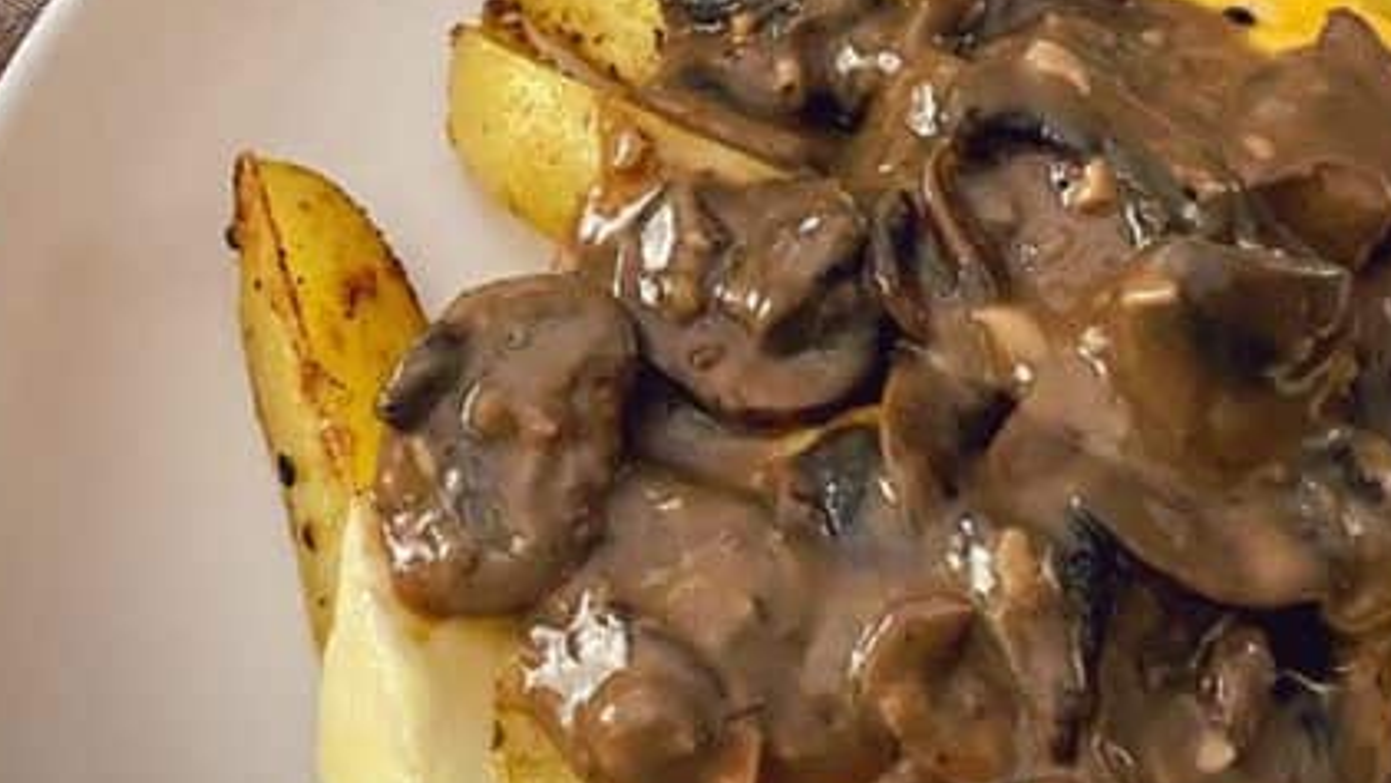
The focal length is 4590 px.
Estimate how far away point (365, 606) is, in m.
0.511
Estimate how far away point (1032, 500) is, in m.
0.502
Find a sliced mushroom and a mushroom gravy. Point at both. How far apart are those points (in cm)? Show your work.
Sliced mushroom: at (503, 444), depth ≈ 50.7 cm
Mushroom gravy: at (1025, 540), depth ≈ 49.8 cm
Gap in the image plane ≈ 5.8 cm
Depth gap = 50.7 - 49.8 = 0.9 cm
Distance = sqrt(gap in the image plane^2 + depth gap^2) = sqrt(5.8^2 + 0.9^2) = 5.9 cm
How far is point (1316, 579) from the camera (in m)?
0.498
